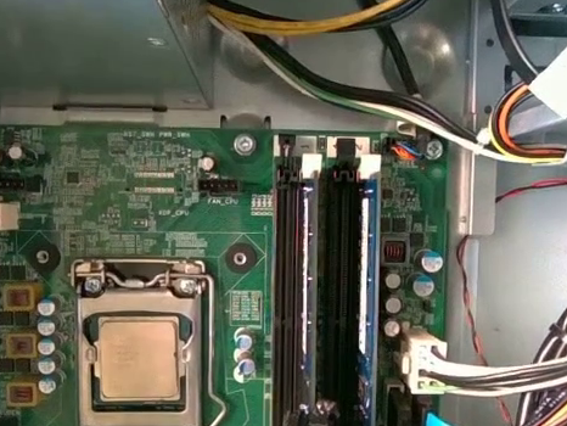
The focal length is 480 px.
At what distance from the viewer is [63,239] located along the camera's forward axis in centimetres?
18.2

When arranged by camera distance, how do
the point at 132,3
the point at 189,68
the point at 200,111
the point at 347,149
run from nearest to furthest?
the point at 132,3 < the point at 189,68 < the point at 347,149 < the point at 200,111

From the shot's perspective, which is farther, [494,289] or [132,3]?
[494,289]

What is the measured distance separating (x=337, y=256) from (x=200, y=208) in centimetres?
5.5

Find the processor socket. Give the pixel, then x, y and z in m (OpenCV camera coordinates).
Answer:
(139, 358), at (-0.054, 0.055, 0.178)

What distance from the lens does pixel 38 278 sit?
0.181 metres

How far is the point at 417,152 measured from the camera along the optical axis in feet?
0.581

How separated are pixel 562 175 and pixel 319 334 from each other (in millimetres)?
124

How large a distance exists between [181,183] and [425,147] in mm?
93

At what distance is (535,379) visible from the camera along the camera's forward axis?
0.141 meters

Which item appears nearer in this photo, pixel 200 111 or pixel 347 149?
pixel 347 149

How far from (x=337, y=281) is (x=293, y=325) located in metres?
0.024

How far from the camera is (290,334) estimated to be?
0.182 meters

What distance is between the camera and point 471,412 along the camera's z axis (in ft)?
0.662

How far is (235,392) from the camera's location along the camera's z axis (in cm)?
18.5

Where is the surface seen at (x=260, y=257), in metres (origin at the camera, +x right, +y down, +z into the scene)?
(-0.009, 0.017, 0.186)

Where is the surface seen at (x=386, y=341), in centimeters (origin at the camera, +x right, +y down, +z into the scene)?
(3.9, 4.9, 18.0)

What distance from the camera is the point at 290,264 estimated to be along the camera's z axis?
0.598 feet
